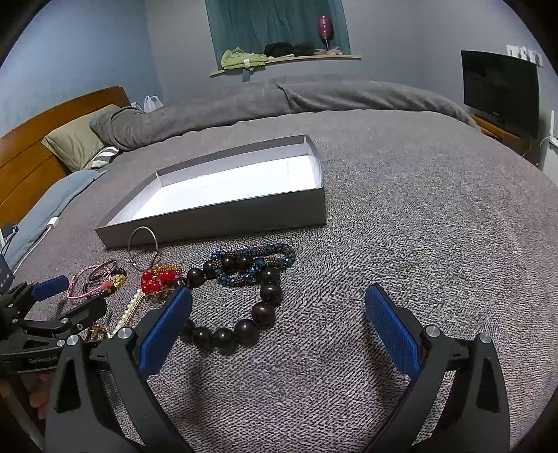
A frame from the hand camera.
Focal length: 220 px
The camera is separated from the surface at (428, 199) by 0.188m.
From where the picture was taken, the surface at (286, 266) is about 0.157m away.
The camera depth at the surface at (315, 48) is 1.908m.
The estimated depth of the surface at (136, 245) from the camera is 0.223m.
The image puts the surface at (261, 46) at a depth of 1.989m.
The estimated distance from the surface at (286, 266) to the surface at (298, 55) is 2.491m.
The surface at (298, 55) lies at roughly 1.756m from the camera.
